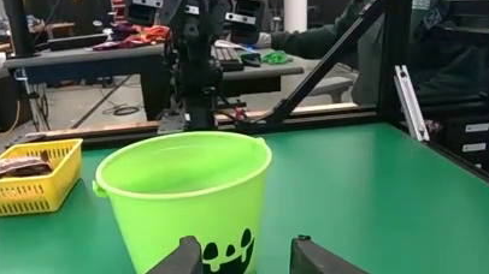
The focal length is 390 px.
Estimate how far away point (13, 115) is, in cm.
434.8
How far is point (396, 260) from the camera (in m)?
0.36
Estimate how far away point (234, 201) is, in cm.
29.1
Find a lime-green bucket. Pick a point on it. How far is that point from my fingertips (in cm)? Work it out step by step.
Where the fingertips would meet: pixel (247, 254), depth ≈ 11.0 cm
Lime-green bucket: pixel (180, 182), depth ≈ 41.1 cm
Forward = object depth - fingertip depth = 41.1 - 11.0 = 30.1 cm
Right of the fingertips ≈ -4.3 cm
Down from the fingertips ≈ -2.4 cm
Total distance = sqrt(forward^2 + right^2 + down^2) = sqrt(30.1^2 + (-4.3)^2 + (-2.4)^2) = 30.5 cm
